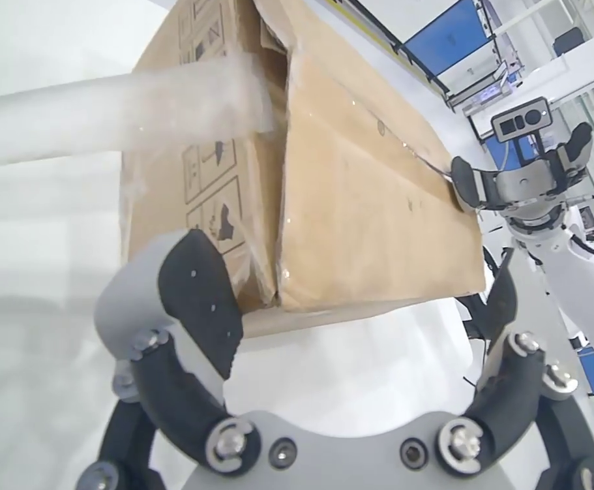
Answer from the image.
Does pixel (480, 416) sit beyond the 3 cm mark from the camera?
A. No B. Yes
B.

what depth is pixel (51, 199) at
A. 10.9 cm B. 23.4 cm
B.

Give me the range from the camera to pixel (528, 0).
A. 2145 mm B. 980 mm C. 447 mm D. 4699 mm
D.

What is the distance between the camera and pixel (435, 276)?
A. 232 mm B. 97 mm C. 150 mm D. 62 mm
A.

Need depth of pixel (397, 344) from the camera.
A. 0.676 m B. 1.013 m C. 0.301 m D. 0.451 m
D.

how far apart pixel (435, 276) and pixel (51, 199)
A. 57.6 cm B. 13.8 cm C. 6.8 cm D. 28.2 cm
D.

